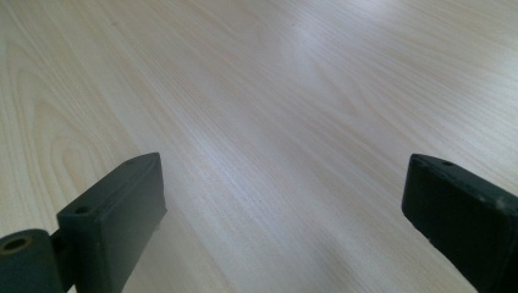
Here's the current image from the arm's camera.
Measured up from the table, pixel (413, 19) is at 0.0 centimetres.
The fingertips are 4.3 centimetres off the table.
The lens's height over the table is 14.0 centimetres.
